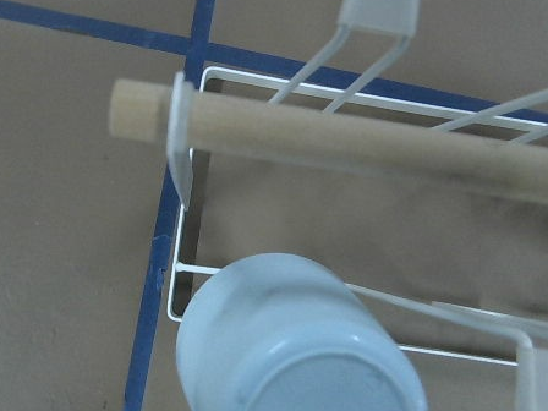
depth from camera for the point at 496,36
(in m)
0.327 m.
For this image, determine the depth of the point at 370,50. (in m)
0.318 m.
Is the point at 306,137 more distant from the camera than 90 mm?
Yep.
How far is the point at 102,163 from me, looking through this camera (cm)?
29.6 cm.
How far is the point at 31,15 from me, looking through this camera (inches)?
11.8 in.
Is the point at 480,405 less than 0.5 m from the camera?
Yep.
